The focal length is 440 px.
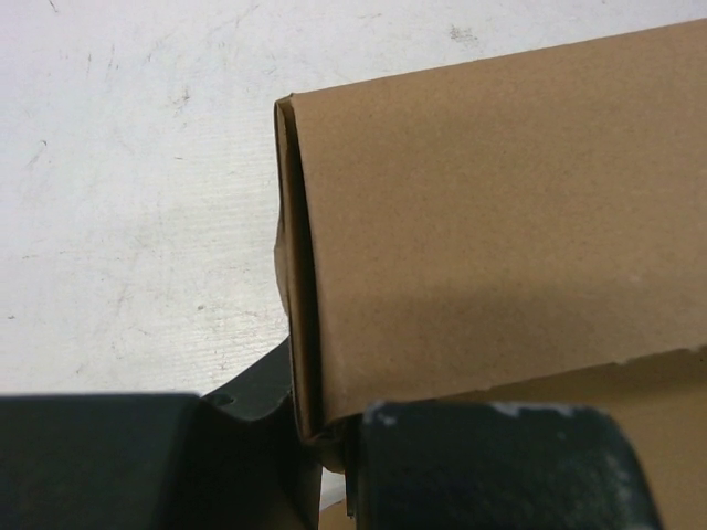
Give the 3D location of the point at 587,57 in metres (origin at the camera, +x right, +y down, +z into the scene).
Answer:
(0.051, -0.046, 0.092)

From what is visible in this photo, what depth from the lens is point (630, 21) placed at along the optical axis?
301 mm

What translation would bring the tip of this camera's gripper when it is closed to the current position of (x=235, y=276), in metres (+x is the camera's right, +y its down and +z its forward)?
(-0.062, -0.013, 0.104)

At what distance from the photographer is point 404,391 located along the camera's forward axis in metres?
0.06

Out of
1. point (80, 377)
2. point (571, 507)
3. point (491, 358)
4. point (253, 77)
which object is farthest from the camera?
point (253, 77)

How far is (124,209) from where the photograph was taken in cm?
26.6

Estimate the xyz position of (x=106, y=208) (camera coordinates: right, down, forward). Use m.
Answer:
(-0.151, -0.038, 0.267)

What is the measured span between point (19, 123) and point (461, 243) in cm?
33.2

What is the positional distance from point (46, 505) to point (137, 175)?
280 mm

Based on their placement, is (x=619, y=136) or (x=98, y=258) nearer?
(x=619, y=136)

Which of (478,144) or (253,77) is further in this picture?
(253,77)

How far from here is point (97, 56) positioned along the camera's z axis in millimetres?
299

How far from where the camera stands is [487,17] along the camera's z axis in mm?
304

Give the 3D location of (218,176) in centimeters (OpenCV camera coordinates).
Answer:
(-8.3, -5.9, 27.2)

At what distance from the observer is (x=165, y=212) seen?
26.5cm

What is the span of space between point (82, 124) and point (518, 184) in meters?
0.30

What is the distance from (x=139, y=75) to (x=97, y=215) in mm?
104

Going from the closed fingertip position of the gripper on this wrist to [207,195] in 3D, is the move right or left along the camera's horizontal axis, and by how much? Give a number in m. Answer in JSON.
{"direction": "left", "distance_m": 0.084}

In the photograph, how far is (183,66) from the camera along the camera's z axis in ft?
0.97

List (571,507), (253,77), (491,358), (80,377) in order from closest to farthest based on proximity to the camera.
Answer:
1. (571,507)
2. (491,358)
3. (80,377)
4. (253,77)

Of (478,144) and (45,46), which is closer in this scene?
(478,144)

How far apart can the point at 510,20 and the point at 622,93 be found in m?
0.26

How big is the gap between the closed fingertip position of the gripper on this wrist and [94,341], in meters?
0.17

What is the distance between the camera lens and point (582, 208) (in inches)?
2.99

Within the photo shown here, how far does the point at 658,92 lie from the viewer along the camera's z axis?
0.09 metres

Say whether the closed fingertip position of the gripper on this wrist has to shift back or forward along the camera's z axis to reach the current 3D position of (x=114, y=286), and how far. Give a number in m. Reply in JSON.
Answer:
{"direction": "forward", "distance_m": 0.103}

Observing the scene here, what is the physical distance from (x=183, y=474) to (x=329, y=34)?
1.067ft
